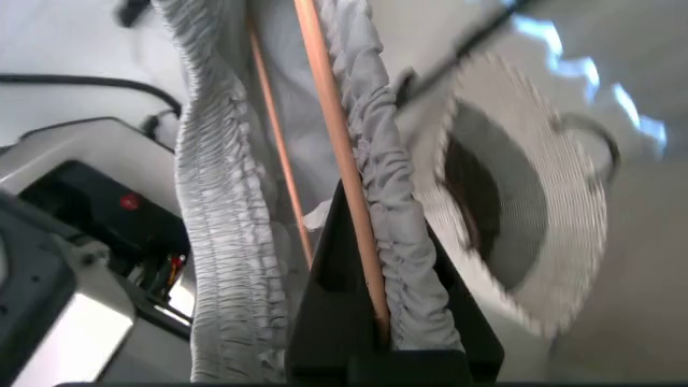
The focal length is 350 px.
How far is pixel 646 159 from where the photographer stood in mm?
1264

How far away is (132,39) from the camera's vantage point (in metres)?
0.938

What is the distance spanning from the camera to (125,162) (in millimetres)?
671

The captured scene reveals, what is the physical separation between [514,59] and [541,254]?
30.77 inches

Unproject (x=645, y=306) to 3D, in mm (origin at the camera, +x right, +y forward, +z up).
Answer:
(899, 1004, -332)

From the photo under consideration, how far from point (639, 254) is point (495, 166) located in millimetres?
632

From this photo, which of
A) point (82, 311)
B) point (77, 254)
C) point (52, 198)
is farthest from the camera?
point (52, 198)

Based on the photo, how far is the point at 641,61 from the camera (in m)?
1.128

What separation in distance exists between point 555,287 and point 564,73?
0.959m

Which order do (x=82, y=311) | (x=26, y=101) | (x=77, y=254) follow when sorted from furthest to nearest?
(x=26, y=101) → (x=77, y=254) → (x=82, y=311)

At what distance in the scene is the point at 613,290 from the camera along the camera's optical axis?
43.36 inches

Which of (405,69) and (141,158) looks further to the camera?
(405,69)

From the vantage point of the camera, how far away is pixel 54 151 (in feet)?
2.084

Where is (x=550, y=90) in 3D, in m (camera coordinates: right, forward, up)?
(0.783, 1.276, 0.387)

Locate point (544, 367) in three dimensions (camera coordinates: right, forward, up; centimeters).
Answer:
(69.4, 116.4, -58.9)

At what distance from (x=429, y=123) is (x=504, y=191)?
39.4 cm

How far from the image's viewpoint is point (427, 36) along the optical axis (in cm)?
116.6

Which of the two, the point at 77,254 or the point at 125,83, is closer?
the point at 77,254

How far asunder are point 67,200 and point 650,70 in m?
1.678

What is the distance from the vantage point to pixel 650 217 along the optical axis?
1.130 m

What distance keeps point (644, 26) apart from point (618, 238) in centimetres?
68.0

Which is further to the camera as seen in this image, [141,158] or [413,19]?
[413,19]

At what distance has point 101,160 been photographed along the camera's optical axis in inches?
25.94
